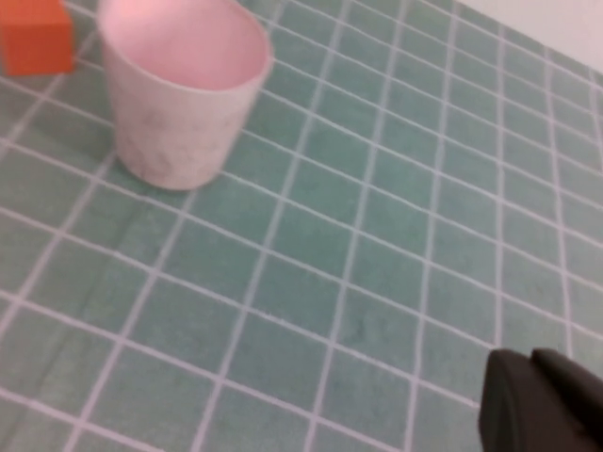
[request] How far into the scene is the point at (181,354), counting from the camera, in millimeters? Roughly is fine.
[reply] 272
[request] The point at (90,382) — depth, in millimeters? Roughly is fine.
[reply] 251
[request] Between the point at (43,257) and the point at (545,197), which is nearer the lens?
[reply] point at (43,257)
